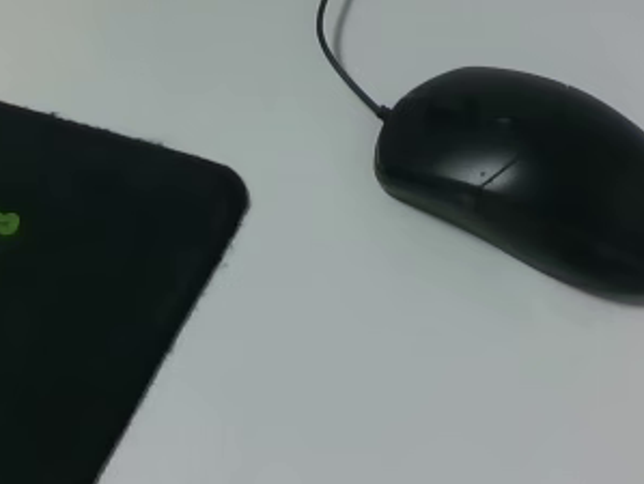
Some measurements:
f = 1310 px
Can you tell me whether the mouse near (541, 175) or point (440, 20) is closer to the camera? The mouse near (541, 175)
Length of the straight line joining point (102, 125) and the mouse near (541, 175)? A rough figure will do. 16 cm
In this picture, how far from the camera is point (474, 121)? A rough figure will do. 43 cm
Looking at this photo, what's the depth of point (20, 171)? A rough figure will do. 47 cm
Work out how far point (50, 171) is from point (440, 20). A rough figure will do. 16 cm
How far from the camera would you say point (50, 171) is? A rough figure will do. 47 cm
